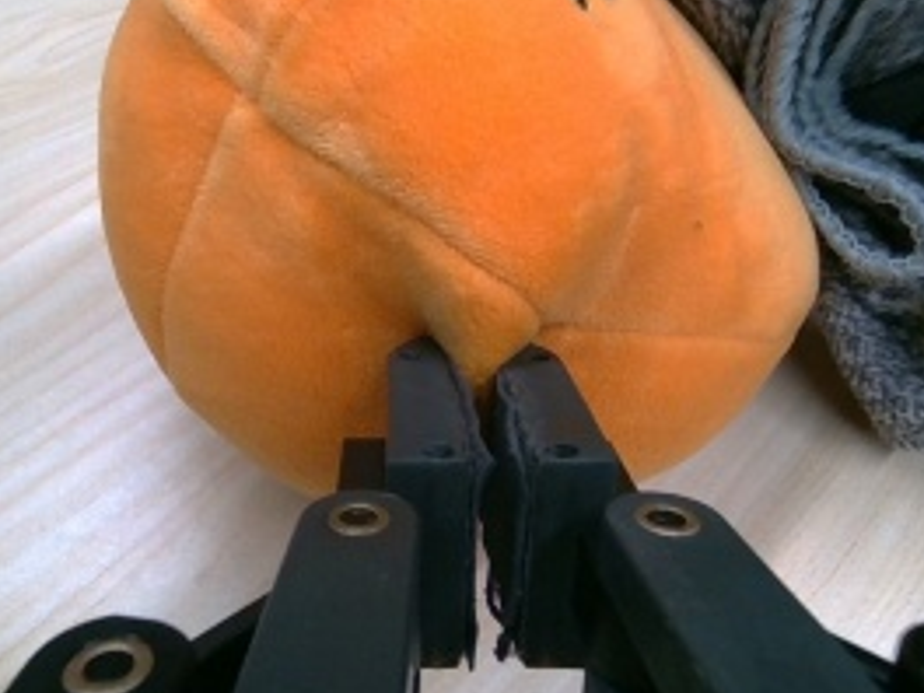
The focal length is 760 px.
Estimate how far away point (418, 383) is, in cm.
8.4
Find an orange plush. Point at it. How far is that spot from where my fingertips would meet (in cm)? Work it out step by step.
Where the fingertips would meet: at (467, 414), depth: about 11.4 cm
Orange plush: at (432, 138), depth: about 9.5 cm
Ahead = object depth - fingertip depth = 9.5 - 11.4 = -1.9 cm
Right of the fingertips: about -0.6 cm
Down from the fingertips: about -3.6 cm
Straight-line distance = sqrt(ahead^2 + right^2 + down^2) = sqrt((-1.9)^2 + (-0.6)^2 + (-3.6)^2) = 4.1 cm
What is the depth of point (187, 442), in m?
0.168
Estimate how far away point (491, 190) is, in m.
0.084
